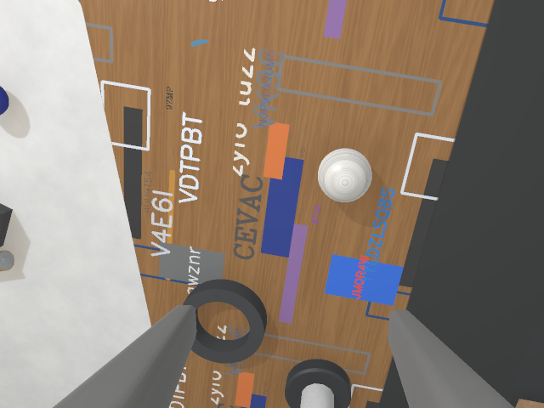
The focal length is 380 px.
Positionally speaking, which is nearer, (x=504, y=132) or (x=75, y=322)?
(x=75, y=322)

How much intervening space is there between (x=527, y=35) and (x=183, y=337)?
4.259 feet

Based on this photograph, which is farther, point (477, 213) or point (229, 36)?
point (477, 213)

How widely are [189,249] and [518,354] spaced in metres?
1.451

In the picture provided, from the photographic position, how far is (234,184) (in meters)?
0.454

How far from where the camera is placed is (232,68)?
412mm

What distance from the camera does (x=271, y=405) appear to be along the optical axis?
0.555 m

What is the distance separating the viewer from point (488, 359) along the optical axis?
4.608 feet

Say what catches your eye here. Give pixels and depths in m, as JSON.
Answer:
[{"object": "ball", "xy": [344, 175], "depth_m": 0.373}]

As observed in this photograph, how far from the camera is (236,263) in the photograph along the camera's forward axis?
1.603 ft

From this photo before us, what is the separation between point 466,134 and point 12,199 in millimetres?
1157

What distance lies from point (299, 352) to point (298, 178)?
24.2 cm

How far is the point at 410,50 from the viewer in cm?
37.8

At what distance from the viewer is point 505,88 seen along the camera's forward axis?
3.613ft

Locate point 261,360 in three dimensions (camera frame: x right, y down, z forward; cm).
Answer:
(-1.4, 21.5, 53.2)

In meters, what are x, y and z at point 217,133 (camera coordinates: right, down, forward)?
(-0.060, -0.080, 0.438)

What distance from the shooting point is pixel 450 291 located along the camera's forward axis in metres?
1.341
